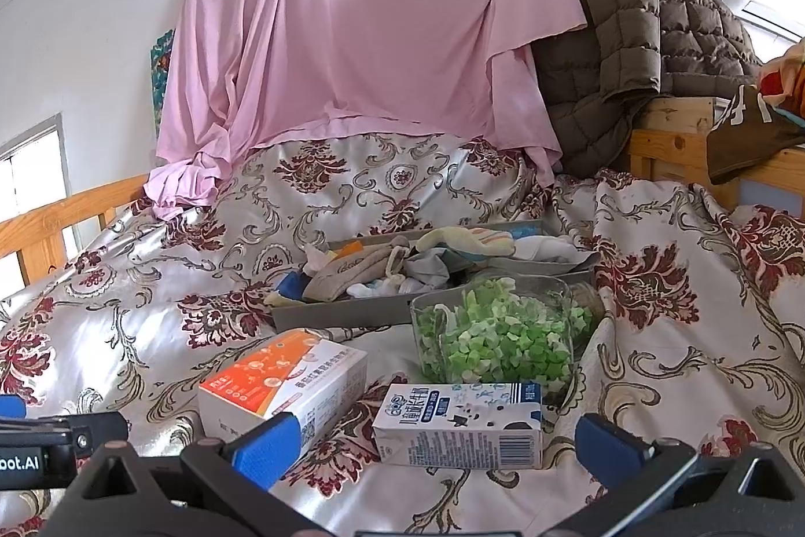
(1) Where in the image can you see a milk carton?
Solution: (459, 426)
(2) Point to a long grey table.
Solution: Not in the image
